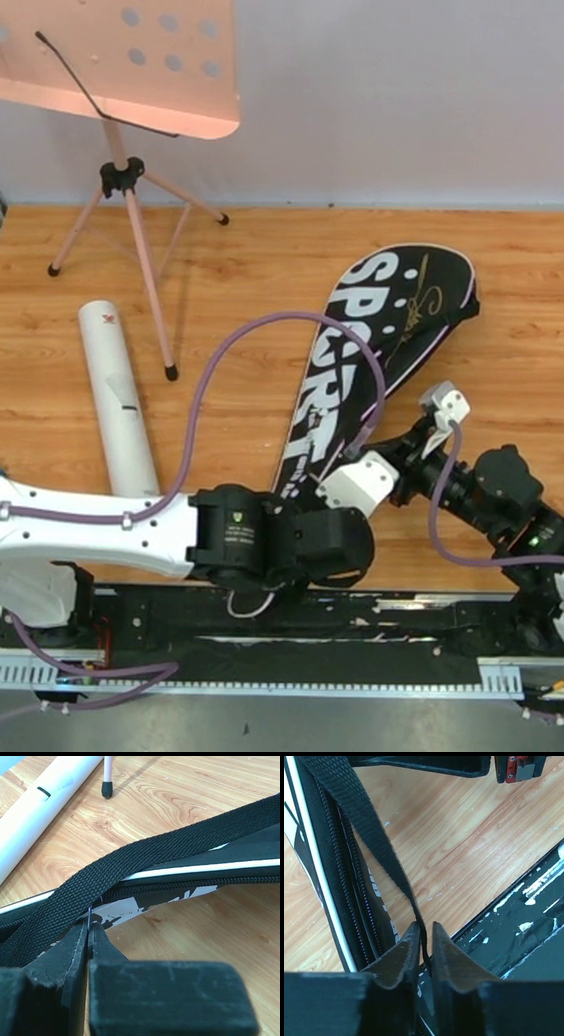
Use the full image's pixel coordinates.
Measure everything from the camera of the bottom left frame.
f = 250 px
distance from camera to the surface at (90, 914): 130 mm
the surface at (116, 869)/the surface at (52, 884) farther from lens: the surface at (52, 884)
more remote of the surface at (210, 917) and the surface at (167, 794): the surface at (167, 794)
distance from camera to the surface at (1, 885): 380 mm
